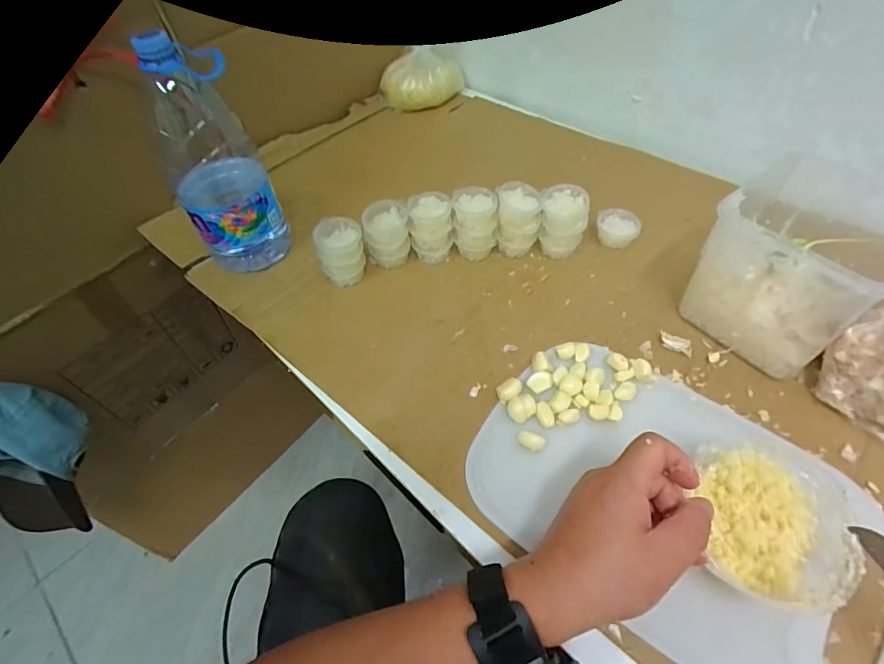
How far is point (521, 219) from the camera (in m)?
0.52
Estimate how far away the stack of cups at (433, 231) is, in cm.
55.1
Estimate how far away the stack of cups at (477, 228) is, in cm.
54.7
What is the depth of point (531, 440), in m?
0.40
